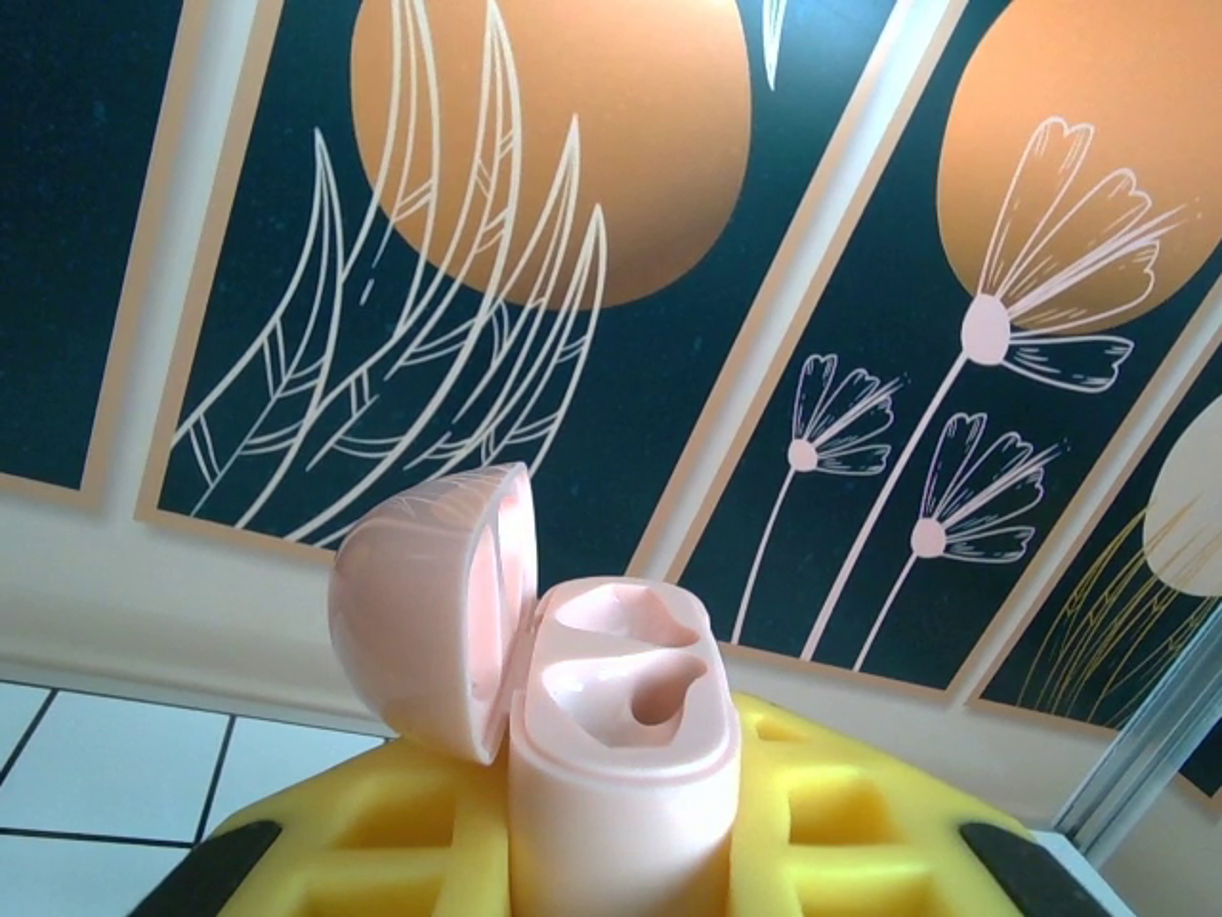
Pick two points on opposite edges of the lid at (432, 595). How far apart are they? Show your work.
Physical size ≈ 2.6 cm
Edges: (432, 482), (432, 746)
Size in the image = 746 - 482 = 264 px
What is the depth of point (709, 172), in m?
0.45
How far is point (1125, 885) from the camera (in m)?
0.77
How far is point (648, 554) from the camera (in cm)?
55.5
